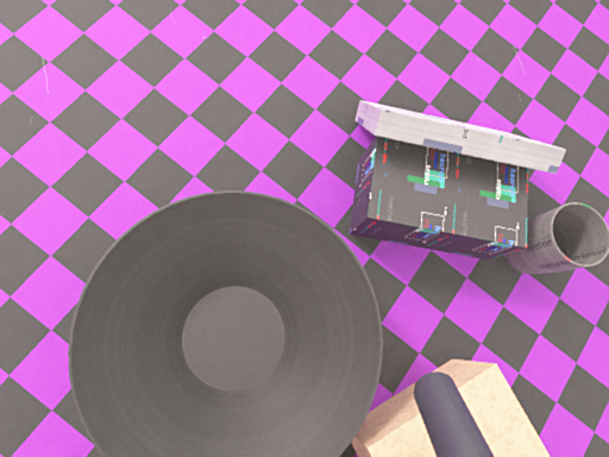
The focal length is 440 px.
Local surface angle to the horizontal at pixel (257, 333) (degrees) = 0
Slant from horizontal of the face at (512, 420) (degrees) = 0
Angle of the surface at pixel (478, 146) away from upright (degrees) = 56
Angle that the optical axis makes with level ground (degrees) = 74
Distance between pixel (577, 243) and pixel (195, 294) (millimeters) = 282
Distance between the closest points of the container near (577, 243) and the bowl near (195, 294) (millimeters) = 130
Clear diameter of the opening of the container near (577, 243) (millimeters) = 43
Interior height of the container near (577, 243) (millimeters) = 52
